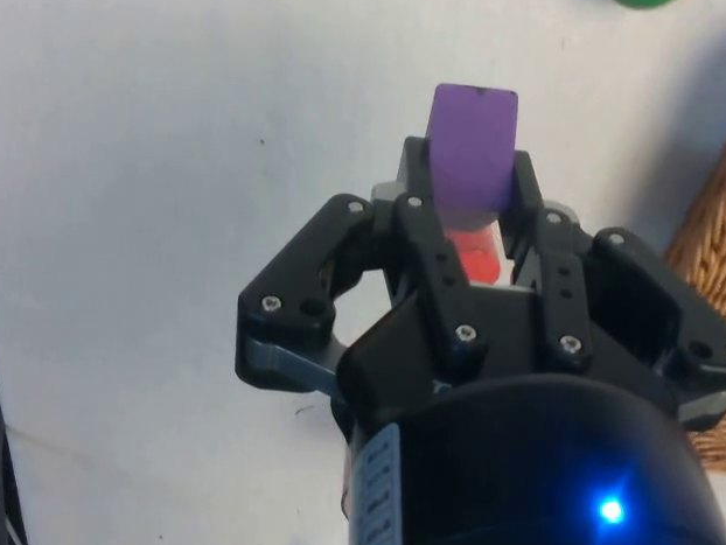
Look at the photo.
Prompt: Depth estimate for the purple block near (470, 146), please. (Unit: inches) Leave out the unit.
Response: 8.5

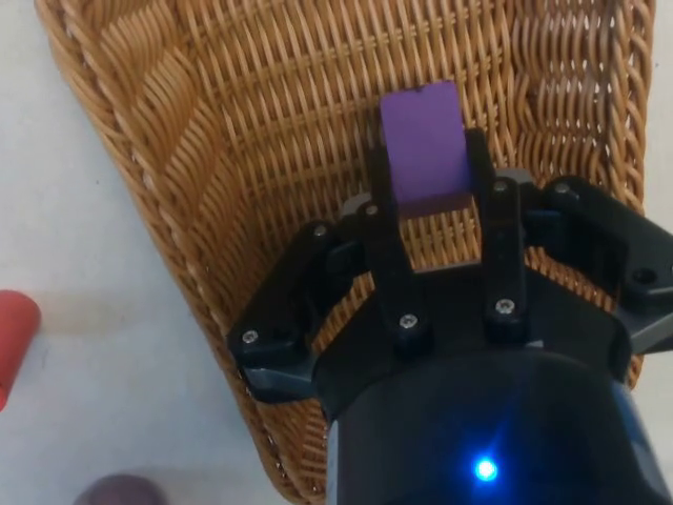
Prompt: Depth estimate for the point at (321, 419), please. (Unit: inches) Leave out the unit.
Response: 14.2

